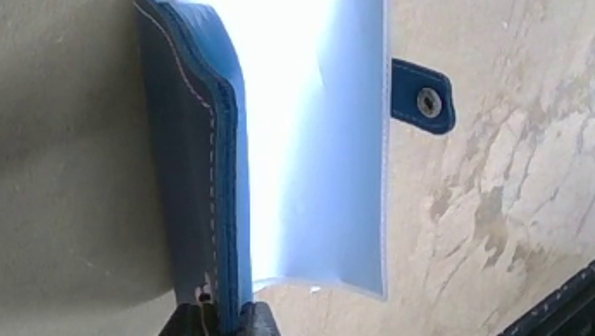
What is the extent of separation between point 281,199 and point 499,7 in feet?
0.546

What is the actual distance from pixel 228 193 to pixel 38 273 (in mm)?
98

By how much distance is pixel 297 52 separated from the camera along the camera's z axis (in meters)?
0.194

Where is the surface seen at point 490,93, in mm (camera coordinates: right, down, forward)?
(86, -33, 338)

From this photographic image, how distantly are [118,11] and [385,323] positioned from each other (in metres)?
0.193

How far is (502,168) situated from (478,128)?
37 mm

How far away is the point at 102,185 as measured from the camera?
0.201 m

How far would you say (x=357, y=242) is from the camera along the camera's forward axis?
0.224 metres

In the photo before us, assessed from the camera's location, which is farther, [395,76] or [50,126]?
[395,76]

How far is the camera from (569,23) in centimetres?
37.4

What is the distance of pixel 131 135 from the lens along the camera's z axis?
20.4cm

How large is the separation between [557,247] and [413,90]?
9.96 inches

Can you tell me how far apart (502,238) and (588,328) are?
140 mm

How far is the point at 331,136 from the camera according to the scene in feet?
0.684

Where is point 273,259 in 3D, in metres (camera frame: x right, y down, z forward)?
(-0.007, 0.026, 0.211)

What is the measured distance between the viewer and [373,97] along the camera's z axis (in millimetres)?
214

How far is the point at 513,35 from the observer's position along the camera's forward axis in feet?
1.105

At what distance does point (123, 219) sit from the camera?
0.685ft

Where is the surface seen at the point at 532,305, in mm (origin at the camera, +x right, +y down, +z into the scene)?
(137, 81, 438)
